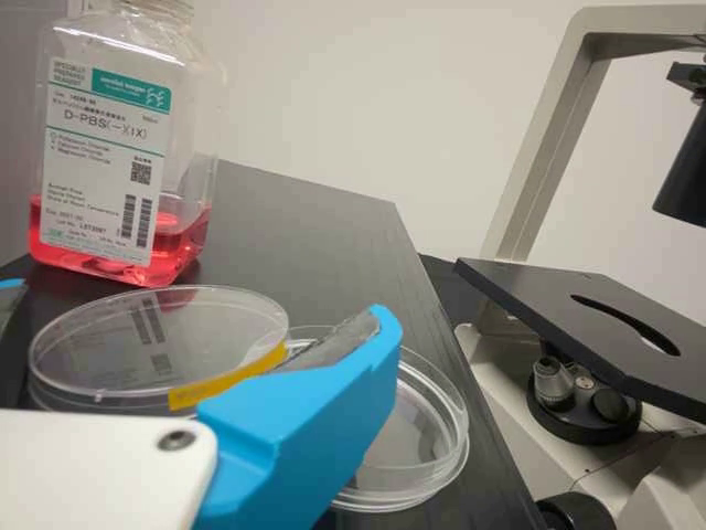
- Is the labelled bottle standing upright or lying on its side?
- Standing upright
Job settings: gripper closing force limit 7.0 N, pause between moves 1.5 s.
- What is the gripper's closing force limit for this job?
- The closing force limit is 7.0 N.
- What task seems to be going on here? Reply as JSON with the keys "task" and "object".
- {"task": "handling lab dishes with a gripper", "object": "clear petri dish"}
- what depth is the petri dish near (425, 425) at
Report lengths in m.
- 0.207 metres.
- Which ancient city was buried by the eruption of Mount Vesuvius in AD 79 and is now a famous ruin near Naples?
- The city was Pompeii.
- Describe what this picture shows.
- A blue-tipped gripper reaches over clear round dishes on a dark surface, with a labelled bottle of red liquid behind them and a microscope to the right.
